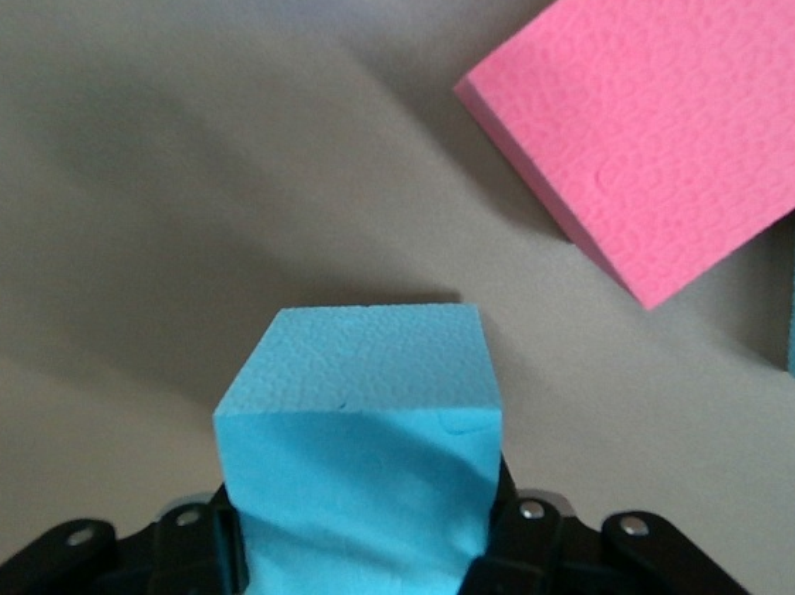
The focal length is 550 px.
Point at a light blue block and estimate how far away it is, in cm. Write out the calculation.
Position in the image: (357, 424)
Edge pixels: (218, 449), (500, 449)
Apparent span = 500 − 218 = 282 px
Real span ≈ 5.8 cm
Depth = focal length × real span / apparent span = 550 × 5.8 / 282 = 11.3 cm
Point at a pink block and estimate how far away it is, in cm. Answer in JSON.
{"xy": [678, 103], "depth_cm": 9.8}
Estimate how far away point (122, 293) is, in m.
0.173
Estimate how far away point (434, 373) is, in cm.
12.4
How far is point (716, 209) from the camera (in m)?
0.103
